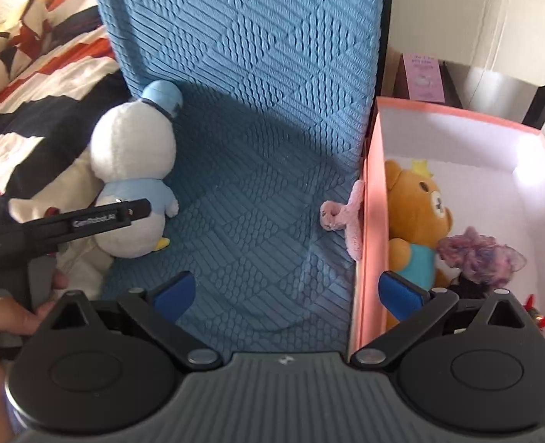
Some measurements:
the surface at [132, 186] / the surface at [282, 283] distance	0.229 metres
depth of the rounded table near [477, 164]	Not in view
